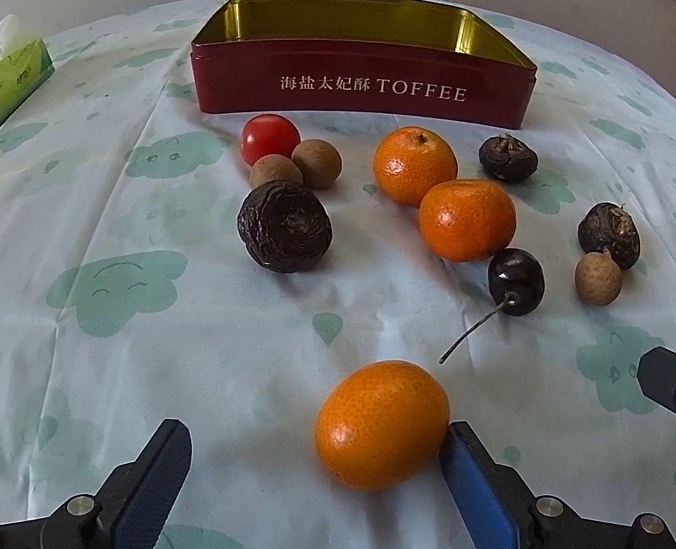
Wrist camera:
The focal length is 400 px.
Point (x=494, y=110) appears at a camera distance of 24.5 cm.
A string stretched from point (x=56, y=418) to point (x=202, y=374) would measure 6.4 cm.
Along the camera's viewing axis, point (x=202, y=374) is 13.2 cm out.
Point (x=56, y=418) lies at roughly 11.5 cm from the camera.
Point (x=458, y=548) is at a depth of 10.0 cm.
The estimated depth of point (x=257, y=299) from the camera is 15.4 cm.
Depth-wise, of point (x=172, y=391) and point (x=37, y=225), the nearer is point (x=172, y=391).
